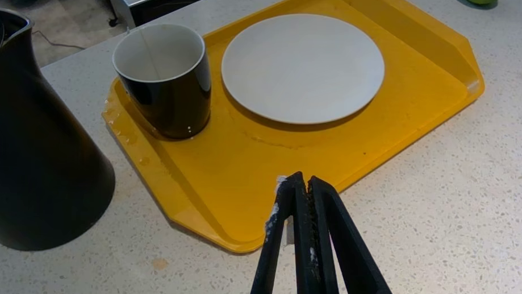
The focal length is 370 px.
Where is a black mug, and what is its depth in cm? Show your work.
Location: (159, 56)
Opposite edges: (155, 24), (171, 137)
Size in pixels = √((171 − 155)² + (137 − 24)²) = 114 px
Real size ≈ 11.6 cm
Depth = focal length × real size ÷ size in pixels = 370 × 11.6 ÷ 114 = 37.6 cm
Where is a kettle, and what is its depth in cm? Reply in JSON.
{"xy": [10, 168], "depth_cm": 28.2}
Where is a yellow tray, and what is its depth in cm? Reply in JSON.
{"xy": [209, 174], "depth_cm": 40.1}
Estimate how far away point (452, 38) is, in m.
0.47
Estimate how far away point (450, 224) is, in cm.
36.7
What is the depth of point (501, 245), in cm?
35.6
